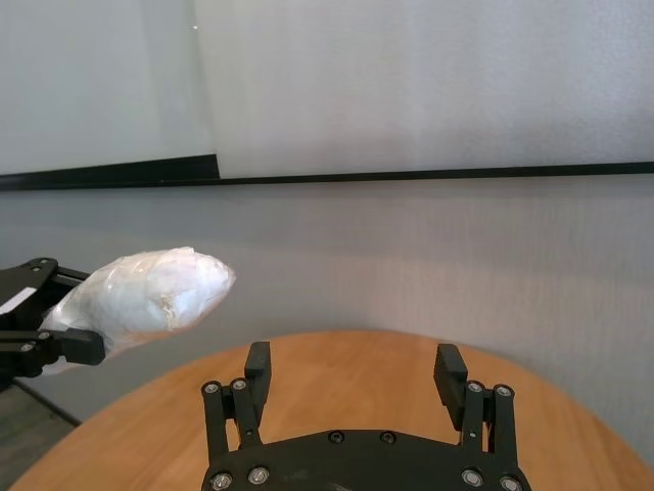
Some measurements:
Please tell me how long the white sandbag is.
4 in

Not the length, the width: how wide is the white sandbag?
2 in

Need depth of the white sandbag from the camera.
7 in

